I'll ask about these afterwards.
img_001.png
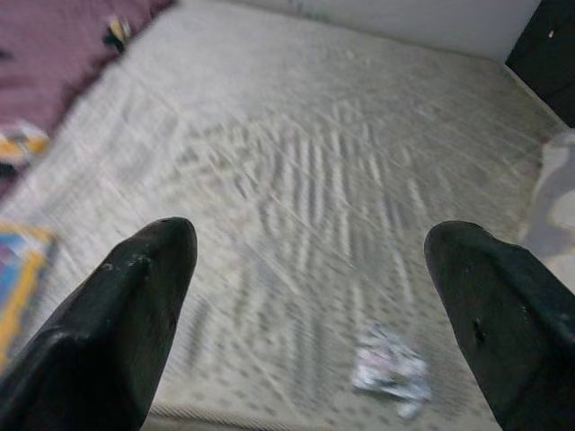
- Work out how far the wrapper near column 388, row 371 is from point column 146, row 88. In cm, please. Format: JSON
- {"value_cm": 69.1}
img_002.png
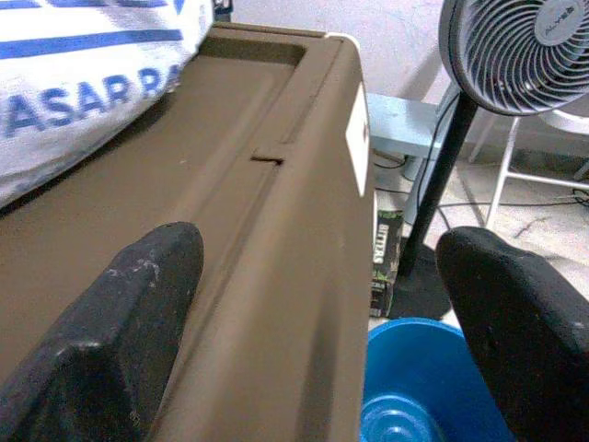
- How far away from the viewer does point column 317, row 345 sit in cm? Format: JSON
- {"value_cm": 15.4}
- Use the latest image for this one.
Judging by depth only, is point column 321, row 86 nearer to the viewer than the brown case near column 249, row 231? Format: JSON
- {"value": false}
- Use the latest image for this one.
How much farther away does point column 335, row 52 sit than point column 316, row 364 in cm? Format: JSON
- {"value_cm": 10.6}
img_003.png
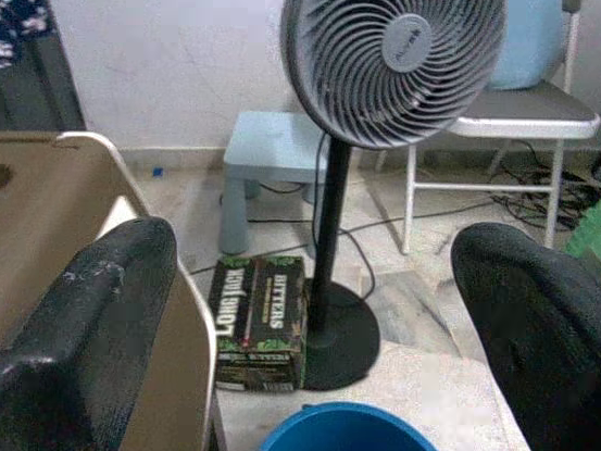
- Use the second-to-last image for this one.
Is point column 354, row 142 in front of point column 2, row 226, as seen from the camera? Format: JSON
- {"value": false}
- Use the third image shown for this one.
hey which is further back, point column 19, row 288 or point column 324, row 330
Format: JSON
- {"value": "point column 324, row 330"}
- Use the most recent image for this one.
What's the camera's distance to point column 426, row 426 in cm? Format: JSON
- {"value_cm": 85.0}
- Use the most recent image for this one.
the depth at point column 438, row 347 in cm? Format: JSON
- {"value_cm": 98.3}
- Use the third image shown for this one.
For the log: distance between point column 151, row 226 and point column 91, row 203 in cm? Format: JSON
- {"value_cm": 15.7}
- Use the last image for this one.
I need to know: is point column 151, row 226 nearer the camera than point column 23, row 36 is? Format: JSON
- {"value": true}
